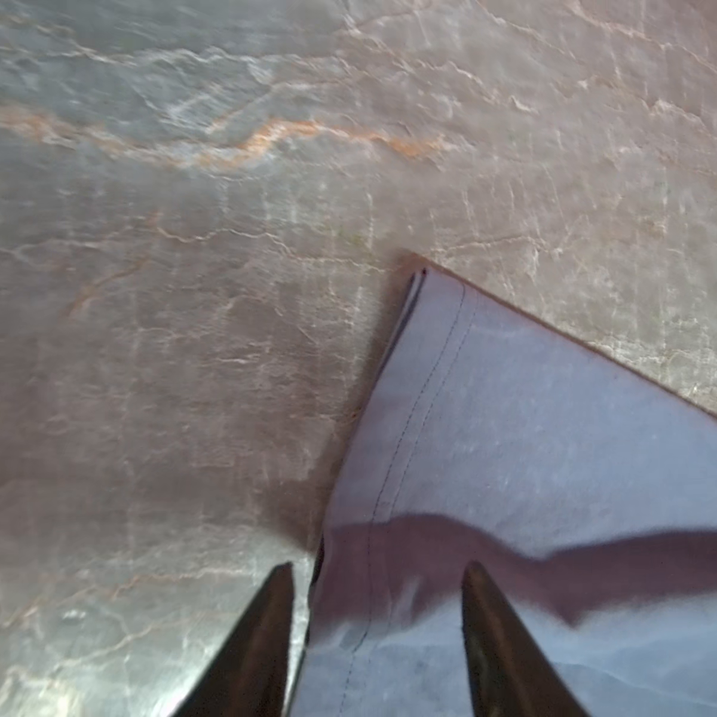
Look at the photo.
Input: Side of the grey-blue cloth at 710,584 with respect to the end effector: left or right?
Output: Going by the photo, right.
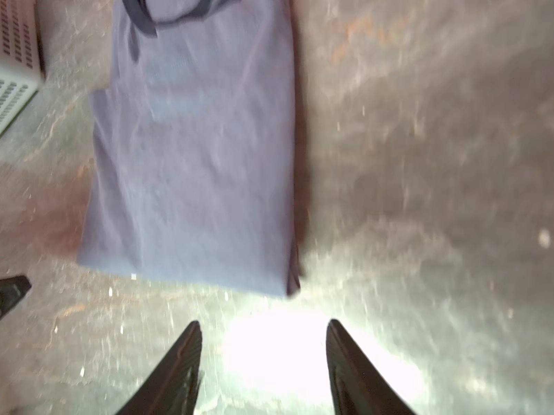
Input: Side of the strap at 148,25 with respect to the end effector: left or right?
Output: Going by the photo, left.
